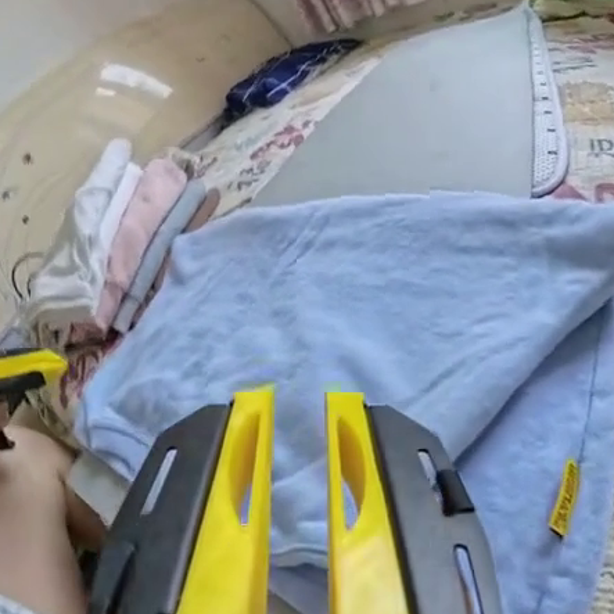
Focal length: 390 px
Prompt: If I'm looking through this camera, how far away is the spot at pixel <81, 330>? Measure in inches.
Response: around 28.0 inches

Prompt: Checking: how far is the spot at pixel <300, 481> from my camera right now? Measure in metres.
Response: around 0.252 metres

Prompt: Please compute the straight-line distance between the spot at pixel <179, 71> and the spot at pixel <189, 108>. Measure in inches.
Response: around 9.1 inches

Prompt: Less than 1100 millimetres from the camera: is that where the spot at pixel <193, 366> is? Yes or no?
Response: yes

